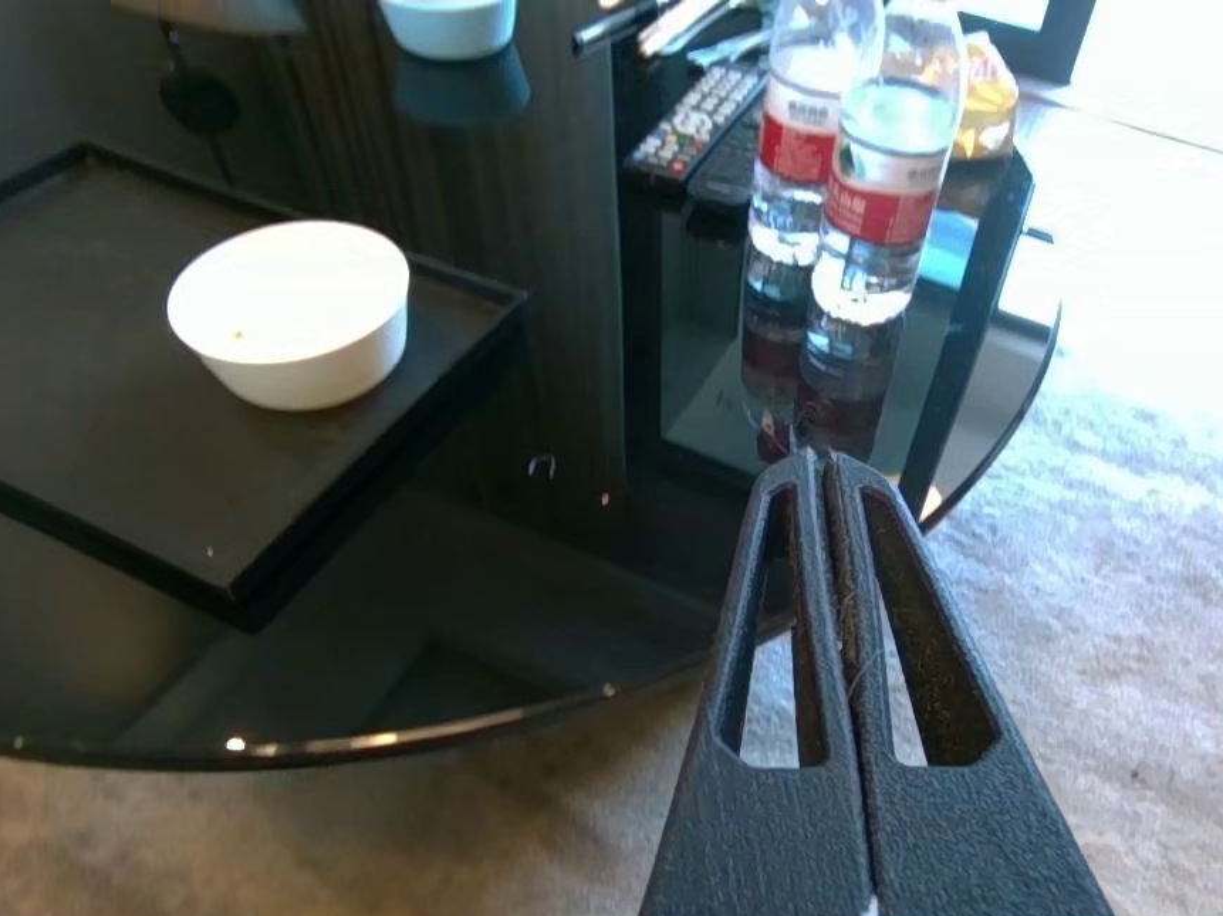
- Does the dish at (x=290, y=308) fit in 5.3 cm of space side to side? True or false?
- False
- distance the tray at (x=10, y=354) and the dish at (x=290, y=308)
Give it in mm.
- Around 152 mm.
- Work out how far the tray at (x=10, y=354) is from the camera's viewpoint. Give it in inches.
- About 19.5 in from the camera.
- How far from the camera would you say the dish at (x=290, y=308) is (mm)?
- Roughly 501 mm from the viewpoint.
